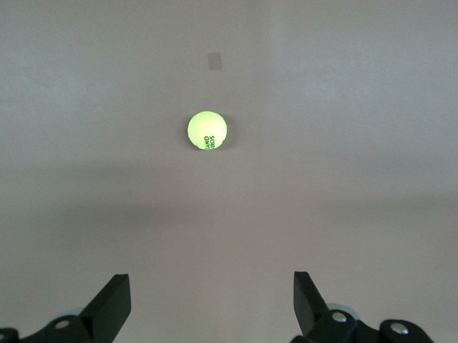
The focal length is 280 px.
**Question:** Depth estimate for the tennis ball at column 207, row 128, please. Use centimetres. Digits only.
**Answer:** 46.6

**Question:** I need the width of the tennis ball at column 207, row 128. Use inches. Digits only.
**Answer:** 2.6

